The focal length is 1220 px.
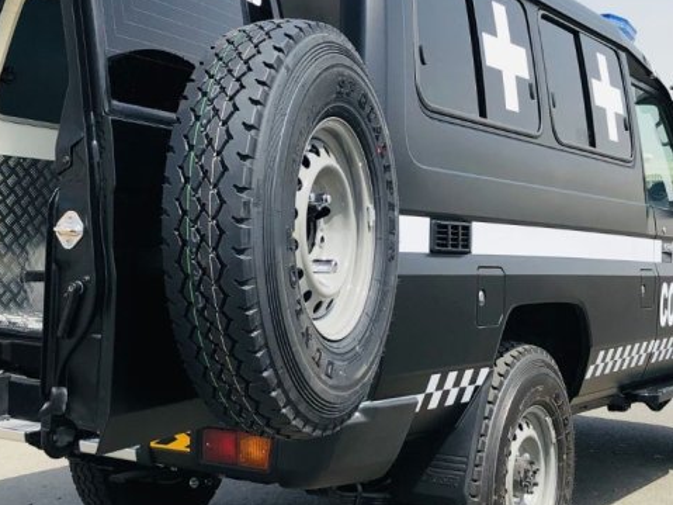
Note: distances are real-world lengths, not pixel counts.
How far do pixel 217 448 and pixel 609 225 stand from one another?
8.02 feet

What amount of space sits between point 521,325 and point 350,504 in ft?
3.10

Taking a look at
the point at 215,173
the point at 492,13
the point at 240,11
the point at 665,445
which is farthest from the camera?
the point at 665,445

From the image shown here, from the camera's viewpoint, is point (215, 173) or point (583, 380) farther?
point (583, 380)

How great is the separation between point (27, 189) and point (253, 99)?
6.39 feet

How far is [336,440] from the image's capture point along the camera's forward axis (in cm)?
353

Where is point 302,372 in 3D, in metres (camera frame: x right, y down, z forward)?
(-0.08, 0.30, 3.04)

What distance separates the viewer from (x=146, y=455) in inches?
148

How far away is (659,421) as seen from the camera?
9173 millimetres

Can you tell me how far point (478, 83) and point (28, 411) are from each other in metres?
1.96

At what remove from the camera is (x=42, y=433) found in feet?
10.5

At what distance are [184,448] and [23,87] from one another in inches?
64.2

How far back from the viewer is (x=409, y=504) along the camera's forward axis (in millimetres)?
4113

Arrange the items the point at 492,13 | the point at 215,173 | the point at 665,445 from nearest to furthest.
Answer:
the point at 215,173, the point at 492,13, the point at 665,445

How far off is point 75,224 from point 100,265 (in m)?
0.23

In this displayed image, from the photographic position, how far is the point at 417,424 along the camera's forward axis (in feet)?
12.9

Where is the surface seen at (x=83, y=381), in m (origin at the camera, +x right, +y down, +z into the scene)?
(-0.63, 0.32, 3.06)

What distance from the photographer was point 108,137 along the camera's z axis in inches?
117

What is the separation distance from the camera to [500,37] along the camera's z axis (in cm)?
463

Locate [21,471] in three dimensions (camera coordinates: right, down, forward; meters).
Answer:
(-1.70, 1.18, 6.65)

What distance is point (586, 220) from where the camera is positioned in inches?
199

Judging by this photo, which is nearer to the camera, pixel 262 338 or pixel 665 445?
pixel 262 338

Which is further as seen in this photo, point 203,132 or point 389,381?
point 389,381
